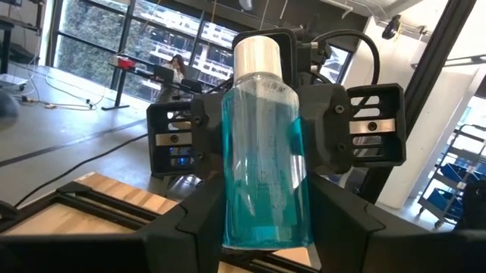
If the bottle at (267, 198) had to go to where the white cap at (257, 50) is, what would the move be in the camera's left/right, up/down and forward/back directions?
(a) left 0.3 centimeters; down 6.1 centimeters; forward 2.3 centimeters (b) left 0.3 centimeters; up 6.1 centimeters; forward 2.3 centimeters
(b) left 0.3 centimeters; up 6.1 centimeters; forward 2.3 centimeters

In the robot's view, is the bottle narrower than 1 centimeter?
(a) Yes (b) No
(b) No

